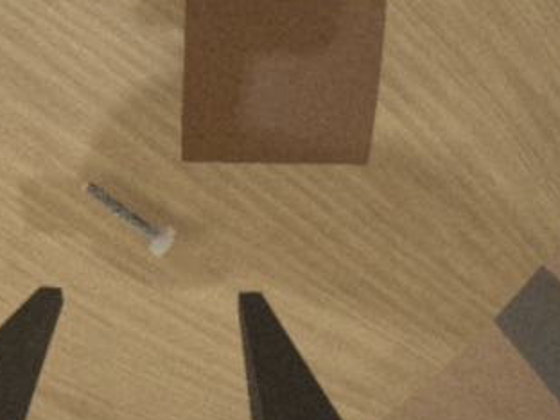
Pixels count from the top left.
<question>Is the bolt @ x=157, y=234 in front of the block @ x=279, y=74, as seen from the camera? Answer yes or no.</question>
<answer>No.</answer>
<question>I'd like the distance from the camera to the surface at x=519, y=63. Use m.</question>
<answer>I'd say 0.136 m.</answer>
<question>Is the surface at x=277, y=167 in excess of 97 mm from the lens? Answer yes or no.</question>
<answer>Yes.</answer>
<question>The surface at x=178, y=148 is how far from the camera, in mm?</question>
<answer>I'd estimate 124 mm.</answer>
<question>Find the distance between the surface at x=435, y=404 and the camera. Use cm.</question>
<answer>Its depth is about 170.8 cm.</answer>
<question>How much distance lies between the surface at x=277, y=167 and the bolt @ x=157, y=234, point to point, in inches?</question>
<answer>Roughly 1.6 in.</answer>
